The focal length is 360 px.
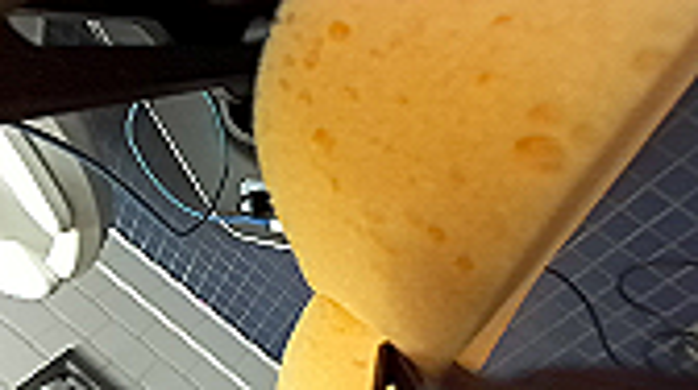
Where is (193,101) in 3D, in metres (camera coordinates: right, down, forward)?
(-0.184, -0.122, 0.455)

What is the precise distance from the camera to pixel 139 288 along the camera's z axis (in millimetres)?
1056

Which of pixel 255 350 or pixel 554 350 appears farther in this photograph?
pixel 255 350

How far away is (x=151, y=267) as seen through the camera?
3.679 ft

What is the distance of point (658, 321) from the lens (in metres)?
0.69

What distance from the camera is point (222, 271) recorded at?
100.9 cm

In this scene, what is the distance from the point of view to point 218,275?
3.348 ft

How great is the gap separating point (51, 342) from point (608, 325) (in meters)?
1.23

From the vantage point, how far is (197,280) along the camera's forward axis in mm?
1058

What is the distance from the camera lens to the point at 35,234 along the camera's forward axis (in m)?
0.53

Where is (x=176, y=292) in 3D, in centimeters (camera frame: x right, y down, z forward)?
(-49.9, 29.0, 111.1)

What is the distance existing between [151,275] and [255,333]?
0.37 m

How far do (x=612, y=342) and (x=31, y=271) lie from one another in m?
1.03

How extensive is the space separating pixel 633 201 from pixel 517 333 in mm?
367

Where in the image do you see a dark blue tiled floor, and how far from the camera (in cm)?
(625, 238), 65.2 cm

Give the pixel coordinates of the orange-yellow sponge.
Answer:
(446, 155)

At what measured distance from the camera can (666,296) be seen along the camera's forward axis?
66.6 cm

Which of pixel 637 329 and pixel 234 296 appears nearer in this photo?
pixel 637 329
